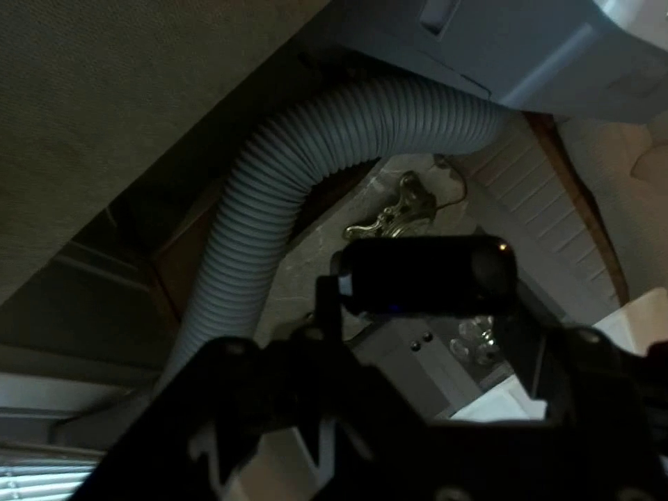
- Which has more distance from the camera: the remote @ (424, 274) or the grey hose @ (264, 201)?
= grey hose
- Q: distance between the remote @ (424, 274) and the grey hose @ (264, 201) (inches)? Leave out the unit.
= 24
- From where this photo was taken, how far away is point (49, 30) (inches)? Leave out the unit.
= 13
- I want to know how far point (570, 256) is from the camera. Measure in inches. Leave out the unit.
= 66
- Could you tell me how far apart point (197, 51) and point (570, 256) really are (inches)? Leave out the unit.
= 61
